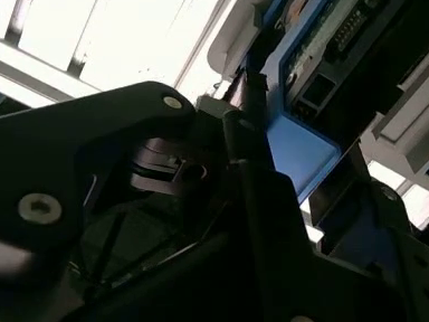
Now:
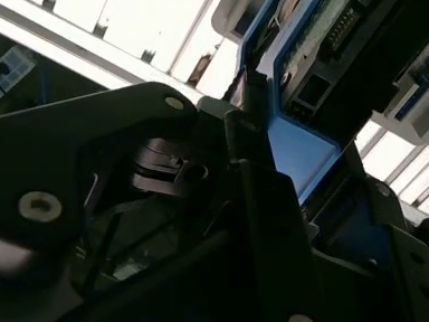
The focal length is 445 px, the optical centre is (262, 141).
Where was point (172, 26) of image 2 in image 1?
[161, 63]
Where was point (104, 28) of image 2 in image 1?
[81, 64]
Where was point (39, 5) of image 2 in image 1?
[1, 39]
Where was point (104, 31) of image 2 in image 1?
[81, 69]
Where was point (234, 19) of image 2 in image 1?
[235, 58]
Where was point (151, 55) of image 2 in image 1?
hidden
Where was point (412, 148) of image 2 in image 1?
out of view
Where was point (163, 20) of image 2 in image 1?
[151, 56]
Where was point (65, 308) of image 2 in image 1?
on the gripper
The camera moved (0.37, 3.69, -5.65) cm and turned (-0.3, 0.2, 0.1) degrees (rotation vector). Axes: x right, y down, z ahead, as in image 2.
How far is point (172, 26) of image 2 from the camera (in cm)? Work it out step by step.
Match in image 1: (161, 63)
Lens distortion: small
Corrected for the turn = (161, 63) rotated by (0.3, -0.2, -0.1) degrees = (159, 61)
Parallax in y = 61 - 26 = 35 px
Pixels from centre = 61 - 141 = -80 px
Depth = (focal length * move down - pixels from centre * move ahead) / parallax = (445 * 3.69 - (-80) * (-5.65)) / 35 = (1642.05 - 452) / 35 = 1190.05 / 35 = 34.0 cm
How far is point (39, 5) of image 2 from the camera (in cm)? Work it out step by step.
Match in image 1: (1, 39)
Lens distortion: small
Corrected for the turn = (1, 39) rotated by (0.3, -0.2, -0.1) degrees = (-2, 37)
Parallax in x = -2 - 39 = -41 px
Pixels from centre = -2 - 262 = -264 px
Depth = (focal length * move right - pixels from centre * move ahead) / parallax = (445 * 0.37 - (-264) * (-5.65)) / (-41) = (164.65 - 1491.6) / (-41) = -1326.95 / (-41) = 32.4 cm
